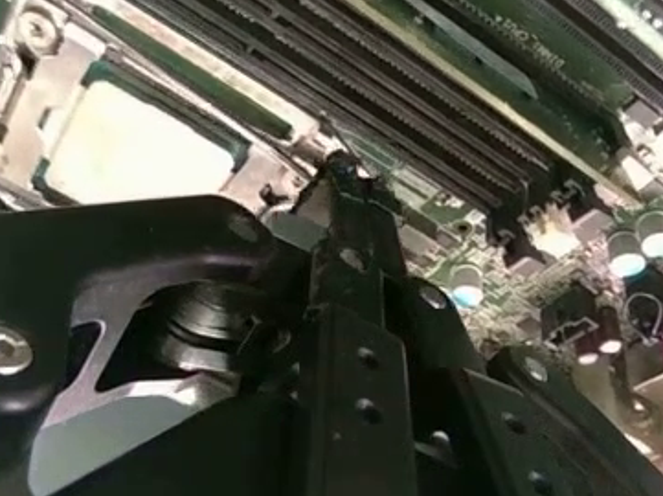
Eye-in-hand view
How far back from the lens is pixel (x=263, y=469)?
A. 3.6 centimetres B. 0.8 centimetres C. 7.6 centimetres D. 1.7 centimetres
C
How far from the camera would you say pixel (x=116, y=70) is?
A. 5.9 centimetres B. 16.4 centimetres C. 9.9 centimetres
B
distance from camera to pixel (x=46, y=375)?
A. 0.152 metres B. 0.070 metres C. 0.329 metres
B
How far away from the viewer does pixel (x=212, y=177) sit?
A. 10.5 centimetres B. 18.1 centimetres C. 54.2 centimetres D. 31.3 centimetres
B
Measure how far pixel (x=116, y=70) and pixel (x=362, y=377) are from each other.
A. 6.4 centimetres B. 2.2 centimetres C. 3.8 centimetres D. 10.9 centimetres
D
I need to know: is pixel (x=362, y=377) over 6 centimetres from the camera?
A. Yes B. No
A
